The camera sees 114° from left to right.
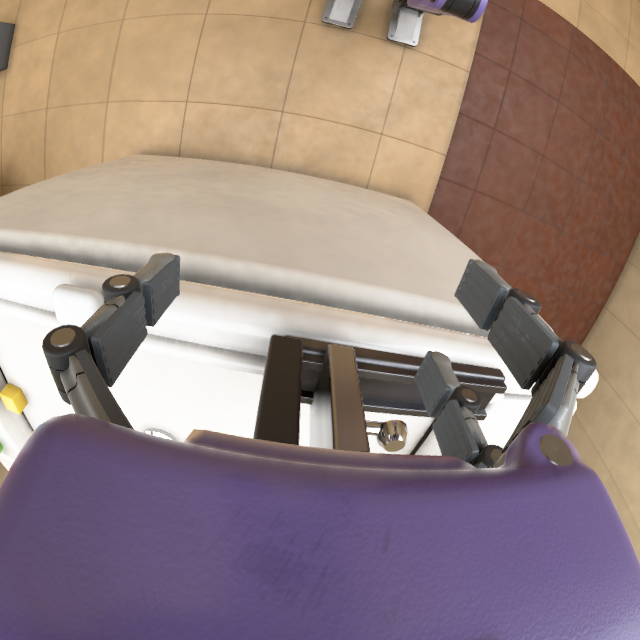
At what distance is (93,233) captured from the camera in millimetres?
292

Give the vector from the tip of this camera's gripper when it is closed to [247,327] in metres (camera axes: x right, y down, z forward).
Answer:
(-0.052, 0.015, 0.089)

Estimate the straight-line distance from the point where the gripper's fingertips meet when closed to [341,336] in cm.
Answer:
10.3

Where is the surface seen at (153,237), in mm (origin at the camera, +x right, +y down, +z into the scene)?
(-182, -90, 311)

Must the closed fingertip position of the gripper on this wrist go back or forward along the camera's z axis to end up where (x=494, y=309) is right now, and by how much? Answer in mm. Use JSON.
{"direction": "back", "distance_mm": 31}

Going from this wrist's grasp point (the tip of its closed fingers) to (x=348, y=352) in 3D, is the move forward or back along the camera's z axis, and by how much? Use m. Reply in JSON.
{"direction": "forward", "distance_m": 0.072}

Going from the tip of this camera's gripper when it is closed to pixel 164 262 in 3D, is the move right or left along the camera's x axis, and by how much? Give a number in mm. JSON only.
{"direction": "left", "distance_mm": 63}

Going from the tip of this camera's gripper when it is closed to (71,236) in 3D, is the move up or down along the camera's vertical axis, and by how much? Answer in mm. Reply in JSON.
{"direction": "up", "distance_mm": 85}

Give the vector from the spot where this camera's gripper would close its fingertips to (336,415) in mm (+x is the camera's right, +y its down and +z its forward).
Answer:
(11, 61, 22)

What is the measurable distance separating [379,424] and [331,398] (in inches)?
1.80

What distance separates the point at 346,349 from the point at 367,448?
0.082 m

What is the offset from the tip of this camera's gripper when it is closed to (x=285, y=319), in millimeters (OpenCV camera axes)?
(-24, 9, 95)

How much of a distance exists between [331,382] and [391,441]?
0.181ft

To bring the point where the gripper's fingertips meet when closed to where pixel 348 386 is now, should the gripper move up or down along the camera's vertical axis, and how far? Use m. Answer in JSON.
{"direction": "down", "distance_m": 0.050}

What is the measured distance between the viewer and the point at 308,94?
819mm

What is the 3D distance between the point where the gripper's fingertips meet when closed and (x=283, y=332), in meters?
0.098

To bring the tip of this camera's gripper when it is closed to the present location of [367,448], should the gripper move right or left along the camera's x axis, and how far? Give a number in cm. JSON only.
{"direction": "right", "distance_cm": 2.6}

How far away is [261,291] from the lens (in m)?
0.307

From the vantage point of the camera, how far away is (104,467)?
0.024m

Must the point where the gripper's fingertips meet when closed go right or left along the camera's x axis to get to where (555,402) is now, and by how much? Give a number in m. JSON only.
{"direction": "right", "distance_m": 0.053}
